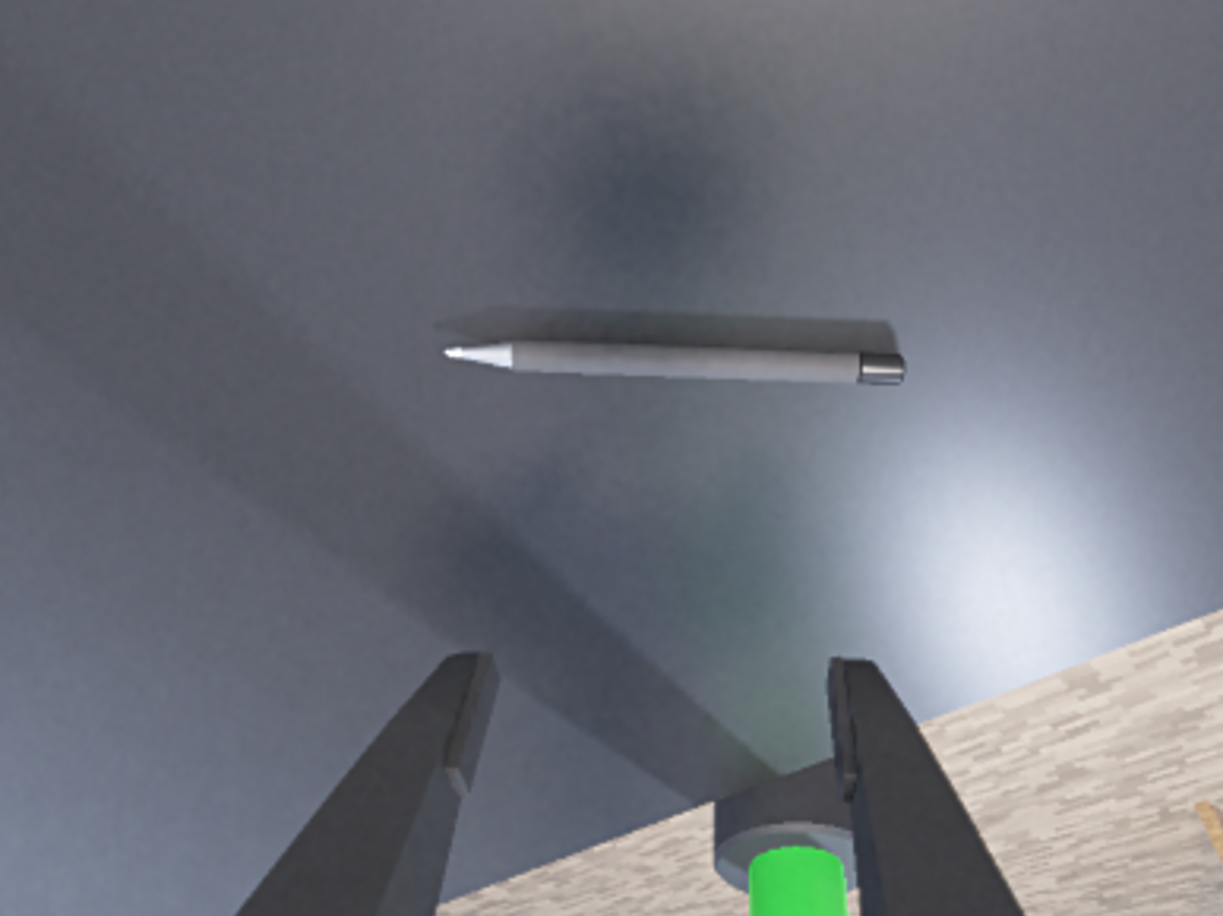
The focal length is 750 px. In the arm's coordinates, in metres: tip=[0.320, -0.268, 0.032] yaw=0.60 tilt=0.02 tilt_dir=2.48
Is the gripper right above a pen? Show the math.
Pen: at (690, 361)
Where the gripper would land: (696, 301)
Gap right in the image ≈ -0.002 m
Gap up in the image ≈ -0.014 m
Image right, in the arm's axes = (cos(yaw), sin(yaw)) = (cos(0.60), sin(0.60)) = (0.825, 0.565)
Image up, in the arm's axes = (-sin(yaw), cos(yaw)) = (-0.565, 0.825)
Move = gap right × image right + gap up × image up = -0.002 × (0.825, 0.565) + (-0.014) × (-0.565, 0.825) = (0.006, -0.013) m
New position = tip + move = (0.320, -0.268) + (0.006, -0.013) = (0.326, -0.281) m
Distance to move = √(0.006² + (-0.013)²) = 0.014 m
Lined up (within 0.02 m)? 0.014 < 0.02, so yes
